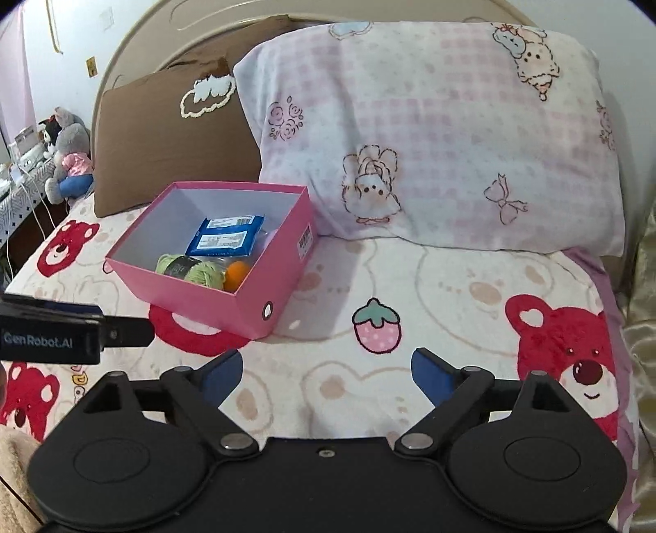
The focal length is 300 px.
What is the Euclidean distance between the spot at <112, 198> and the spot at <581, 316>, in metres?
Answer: 0.995 metres.
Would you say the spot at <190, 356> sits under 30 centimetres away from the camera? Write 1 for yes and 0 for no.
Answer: 0
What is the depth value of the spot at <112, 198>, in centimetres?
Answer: 62.7 centimetres.
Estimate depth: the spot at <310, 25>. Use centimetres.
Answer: 41.8 centimetres.
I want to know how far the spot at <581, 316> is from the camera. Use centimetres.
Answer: 32.2 centimetres.
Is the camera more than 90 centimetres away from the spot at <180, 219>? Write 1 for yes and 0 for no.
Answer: 0
